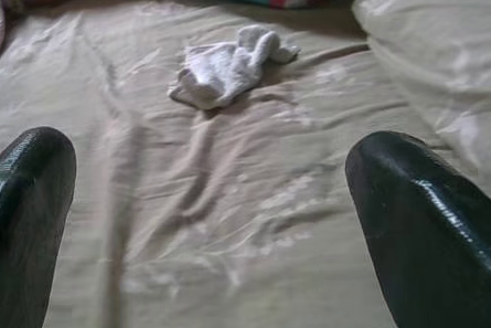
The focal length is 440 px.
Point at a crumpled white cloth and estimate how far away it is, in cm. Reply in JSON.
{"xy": [227, 67], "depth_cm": 63.6}
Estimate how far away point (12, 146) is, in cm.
9.0
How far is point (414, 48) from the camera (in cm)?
48.2
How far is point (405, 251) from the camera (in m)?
0.078
